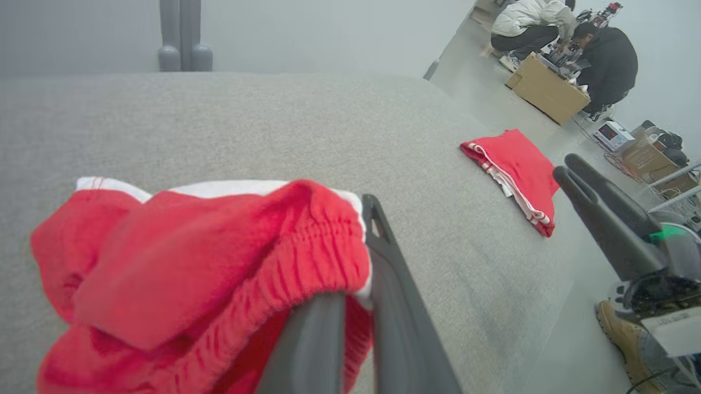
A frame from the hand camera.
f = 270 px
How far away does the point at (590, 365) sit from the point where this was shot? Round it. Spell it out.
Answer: seventy-four centimetres
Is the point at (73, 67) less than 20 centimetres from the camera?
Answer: no
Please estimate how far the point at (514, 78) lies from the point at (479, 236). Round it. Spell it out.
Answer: two hundred forty centimetres
